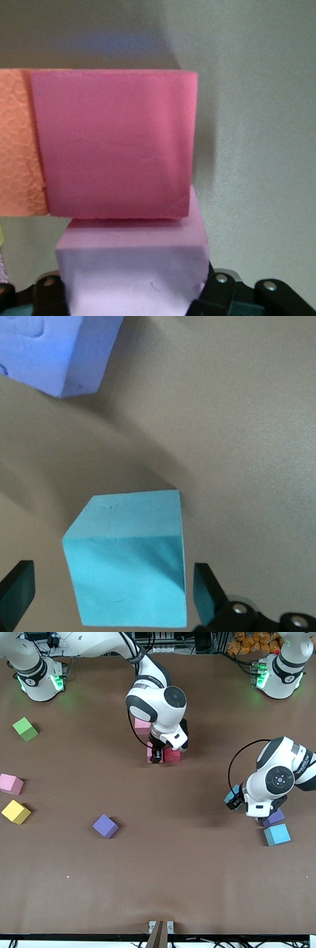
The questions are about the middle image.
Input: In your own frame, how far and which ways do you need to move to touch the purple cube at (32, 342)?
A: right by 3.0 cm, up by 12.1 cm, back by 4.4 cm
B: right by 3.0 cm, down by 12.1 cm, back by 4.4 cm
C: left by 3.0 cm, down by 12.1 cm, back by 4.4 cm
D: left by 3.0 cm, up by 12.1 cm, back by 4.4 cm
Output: D
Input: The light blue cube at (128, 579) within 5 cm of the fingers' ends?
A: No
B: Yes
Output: B
